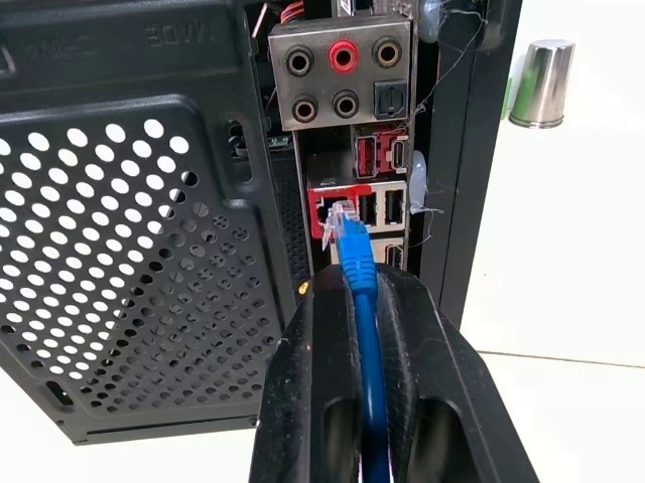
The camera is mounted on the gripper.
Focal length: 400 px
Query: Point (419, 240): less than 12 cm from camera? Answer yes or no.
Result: no
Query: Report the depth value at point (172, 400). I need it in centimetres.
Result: 19.0 cm
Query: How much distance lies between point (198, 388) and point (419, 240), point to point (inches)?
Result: 4.9 in
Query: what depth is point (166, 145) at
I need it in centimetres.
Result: 11.4 cm
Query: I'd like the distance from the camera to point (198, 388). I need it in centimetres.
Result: 18.7 cm
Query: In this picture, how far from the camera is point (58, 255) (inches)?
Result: 5.2 in
